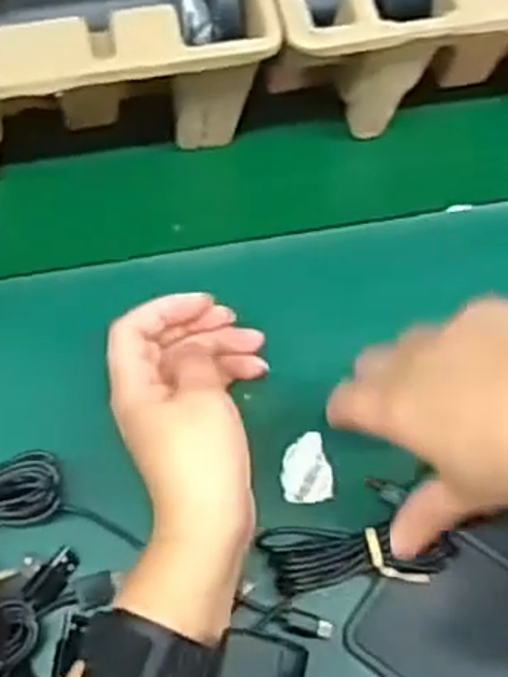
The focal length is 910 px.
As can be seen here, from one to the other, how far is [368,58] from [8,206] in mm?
238

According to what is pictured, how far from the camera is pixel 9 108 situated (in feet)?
1.697

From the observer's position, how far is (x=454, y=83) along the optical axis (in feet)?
1.867

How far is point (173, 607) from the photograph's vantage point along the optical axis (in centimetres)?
37.9

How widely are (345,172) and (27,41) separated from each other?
25.4 centimetres

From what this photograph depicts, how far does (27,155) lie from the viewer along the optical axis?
53.2 cm

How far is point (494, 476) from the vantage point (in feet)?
1.125

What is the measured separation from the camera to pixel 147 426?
395 millimetres

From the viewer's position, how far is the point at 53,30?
0.430 meters

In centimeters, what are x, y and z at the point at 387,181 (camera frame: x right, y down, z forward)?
(8.9, -10.5, 61.9)

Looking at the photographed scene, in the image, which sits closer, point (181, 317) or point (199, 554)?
point (199, 554)

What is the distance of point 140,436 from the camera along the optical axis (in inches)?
15.76

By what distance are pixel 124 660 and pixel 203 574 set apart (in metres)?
0.048

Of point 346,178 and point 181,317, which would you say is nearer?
point 181,317

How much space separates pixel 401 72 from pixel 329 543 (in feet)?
0.836

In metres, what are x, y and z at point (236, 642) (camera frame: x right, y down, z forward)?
(-0.007, 0.121, 0.360)

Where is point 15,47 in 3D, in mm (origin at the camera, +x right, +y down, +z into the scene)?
(-113, -137, 422)

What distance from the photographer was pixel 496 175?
62.7 cm

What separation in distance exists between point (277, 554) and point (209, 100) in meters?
0.245

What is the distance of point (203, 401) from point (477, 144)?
1.031ft

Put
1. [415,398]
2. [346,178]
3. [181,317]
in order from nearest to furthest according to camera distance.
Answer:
[415,398] < [181,317] < [346,178]

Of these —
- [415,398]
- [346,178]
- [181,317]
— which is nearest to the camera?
[415,398]

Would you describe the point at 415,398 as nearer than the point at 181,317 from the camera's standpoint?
Yes
